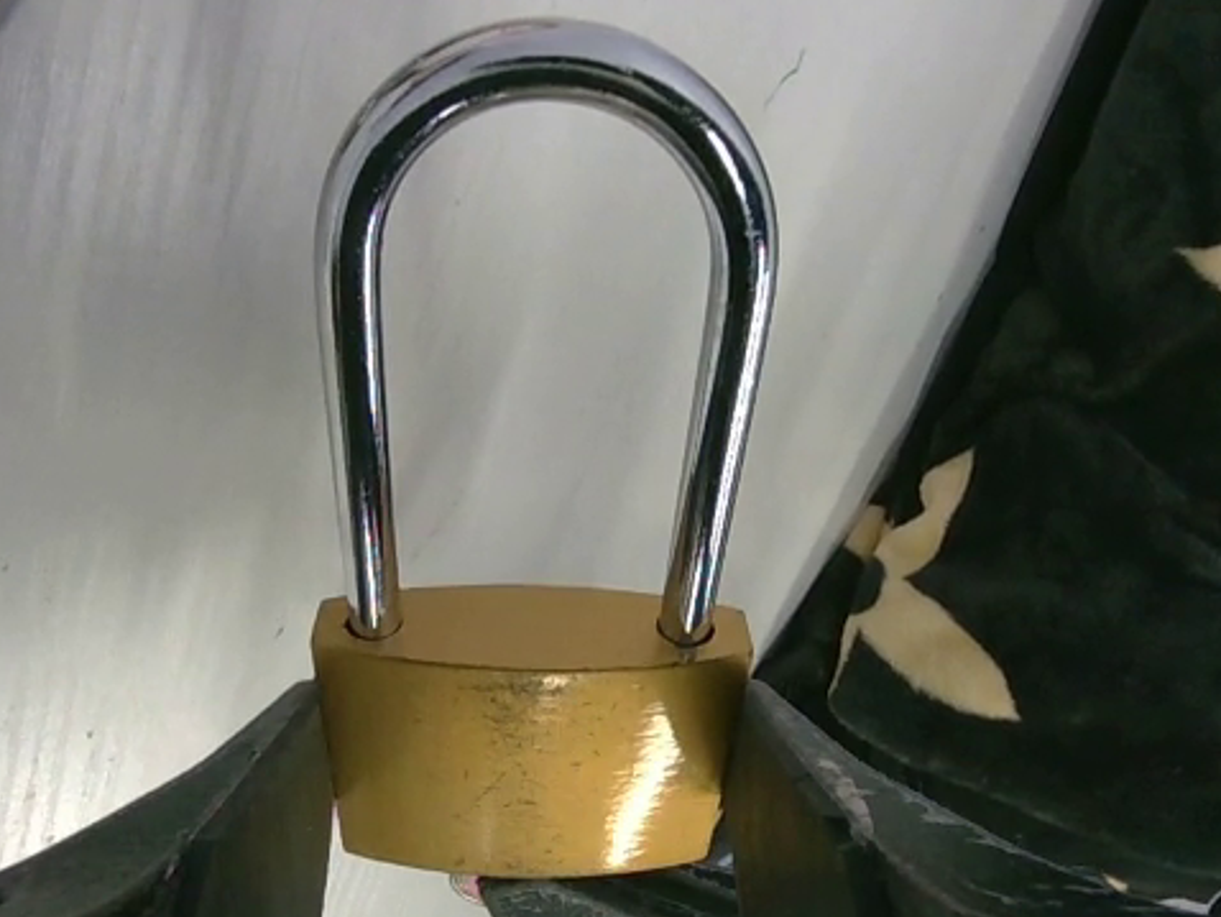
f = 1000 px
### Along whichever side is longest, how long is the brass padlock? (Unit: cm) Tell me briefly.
The physical length of the brass padlock comes to roughly 9.8 centimetres.

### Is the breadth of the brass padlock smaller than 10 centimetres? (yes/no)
yes

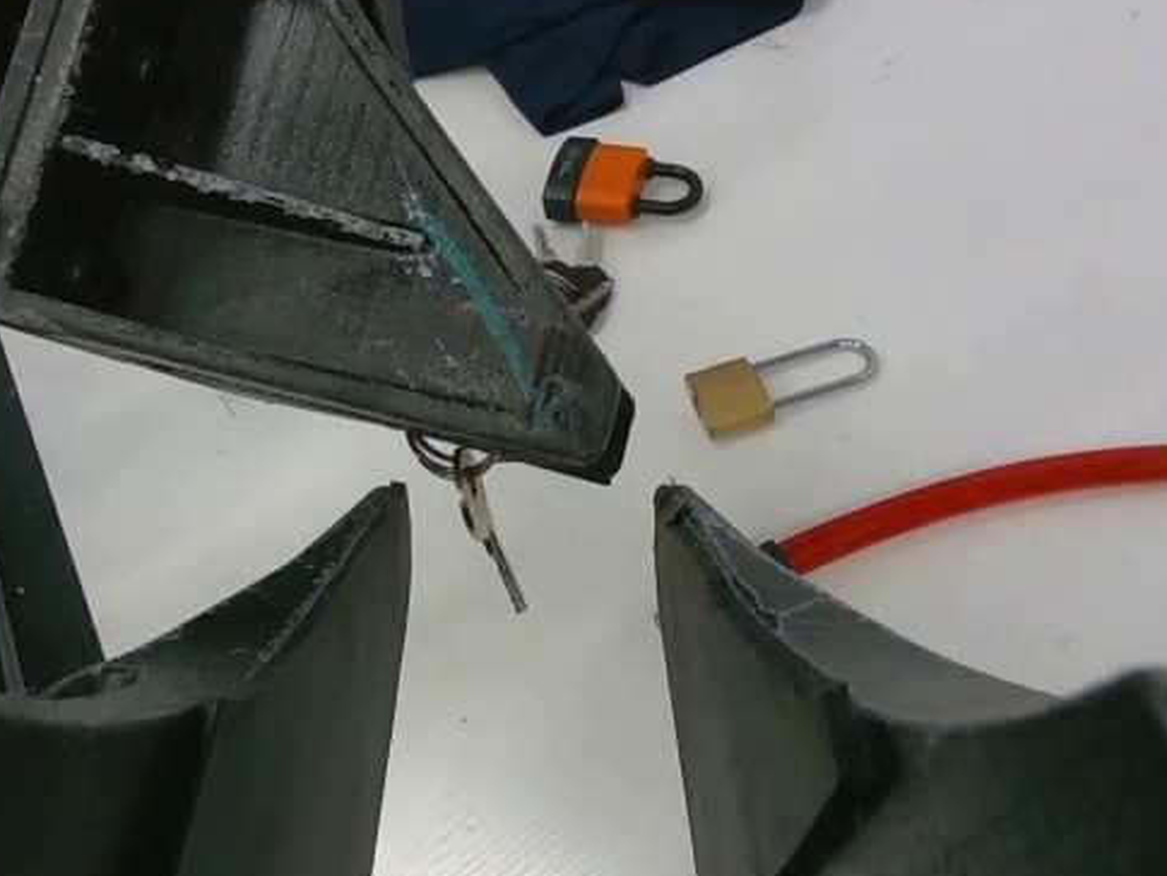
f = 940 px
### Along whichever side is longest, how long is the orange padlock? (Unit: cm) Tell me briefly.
The physical length of the orange padlock comes to roughly 7.3 centimetres.

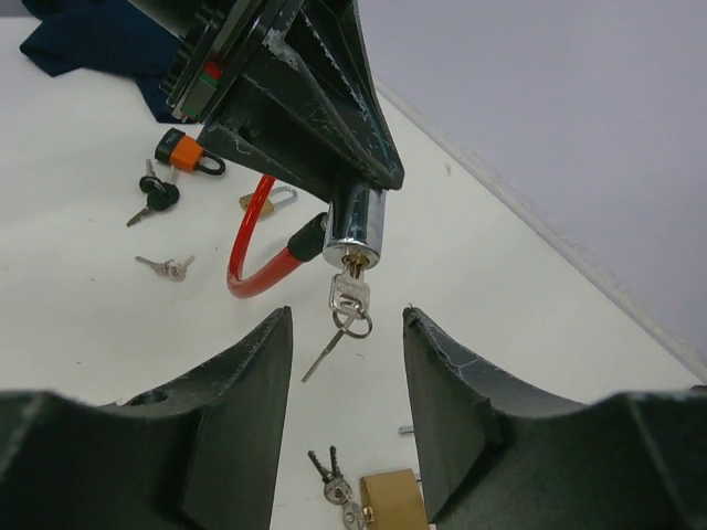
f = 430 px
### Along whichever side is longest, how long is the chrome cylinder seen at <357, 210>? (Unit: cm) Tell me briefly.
The physical length of the chrome cylinder seen at <357, 210> comes to roughly 3.3 centimetres.

